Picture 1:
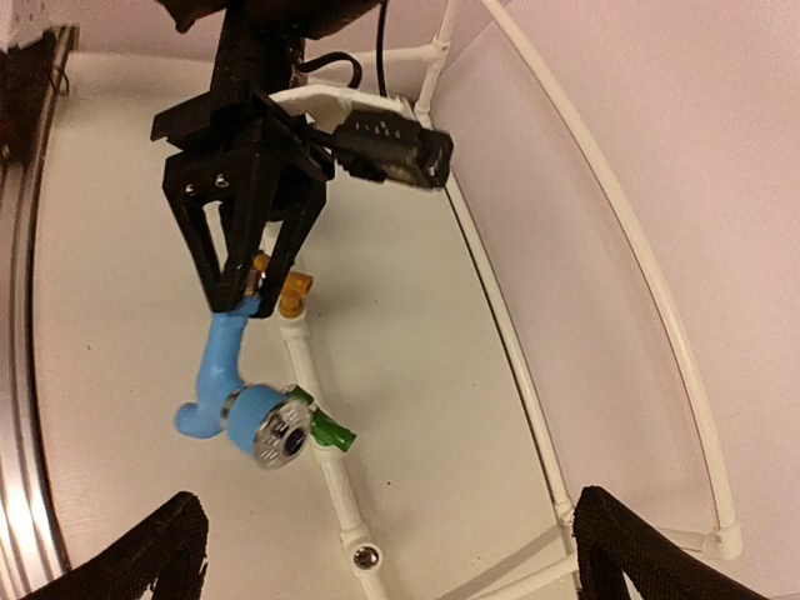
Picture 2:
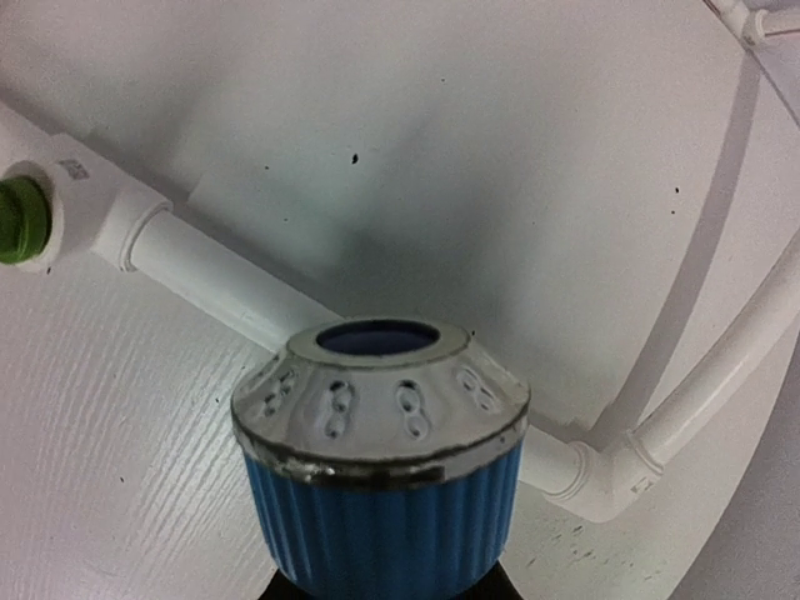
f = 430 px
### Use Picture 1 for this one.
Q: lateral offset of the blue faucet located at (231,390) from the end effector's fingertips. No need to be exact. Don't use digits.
left eight centimetres

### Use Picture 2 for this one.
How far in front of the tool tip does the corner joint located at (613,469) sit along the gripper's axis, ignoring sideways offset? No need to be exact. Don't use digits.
six centimetres

